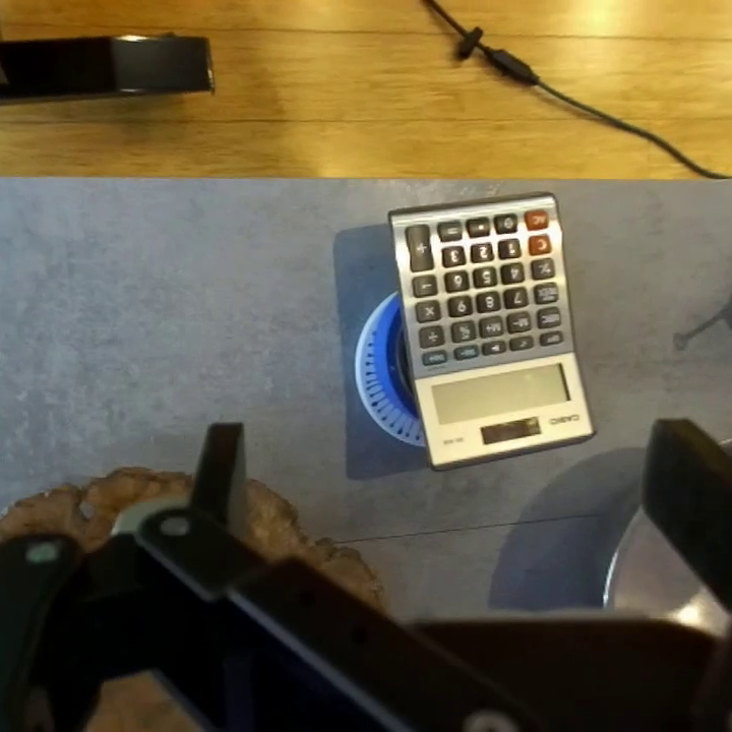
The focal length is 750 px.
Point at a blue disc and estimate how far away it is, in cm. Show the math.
Pixel: (376, 367)
Opposite edges: (372, 311), (394, 437)
Size in the image = √((394 - 372)² + (437 - 311)²) = 128 px
True size ≈ 7.8 cm
Distance = focal length × true size / size in the image = 750 × 7.8 / 128 = 45.7 cm
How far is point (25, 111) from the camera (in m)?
1.135
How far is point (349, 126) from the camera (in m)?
1.227
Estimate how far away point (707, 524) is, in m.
0.136
